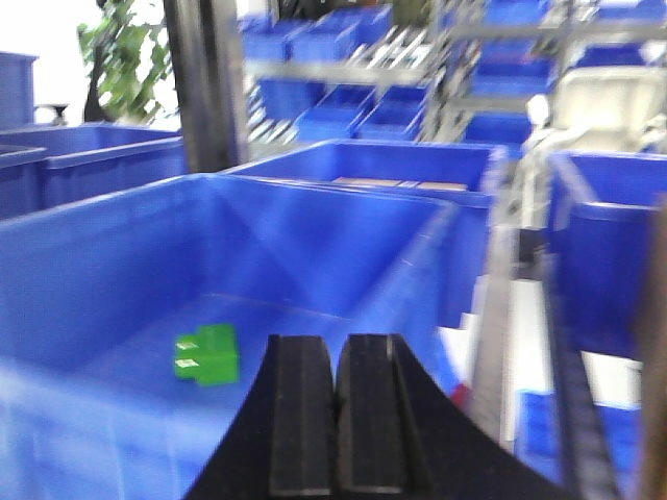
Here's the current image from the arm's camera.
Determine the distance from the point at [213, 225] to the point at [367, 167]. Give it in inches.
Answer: 17.8
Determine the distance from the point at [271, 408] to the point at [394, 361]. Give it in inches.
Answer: 1.1
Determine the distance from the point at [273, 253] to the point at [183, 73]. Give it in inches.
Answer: 12.0
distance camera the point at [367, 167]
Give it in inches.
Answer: 40.2
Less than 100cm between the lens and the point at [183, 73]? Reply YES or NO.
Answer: YES
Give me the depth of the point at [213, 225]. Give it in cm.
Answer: 64.4
